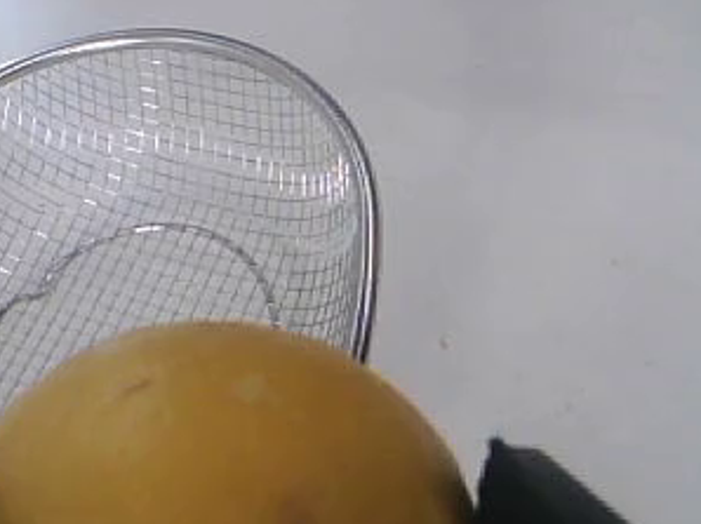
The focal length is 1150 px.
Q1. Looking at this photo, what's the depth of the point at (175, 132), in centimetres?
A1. 40.6 centimetres

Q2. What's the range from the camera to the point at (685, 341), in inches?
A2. 14.7 inches

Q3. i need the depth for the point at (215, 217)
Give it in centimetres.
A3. 41.5 centimetres

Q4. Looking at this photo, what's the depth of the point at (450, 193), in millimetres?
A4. 420 millimetres

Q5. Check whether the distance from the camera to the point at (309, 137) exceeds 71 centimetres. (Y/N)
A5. N

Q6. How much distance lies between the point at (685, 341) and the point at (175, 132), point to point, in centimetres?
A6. 18.0 centimetres

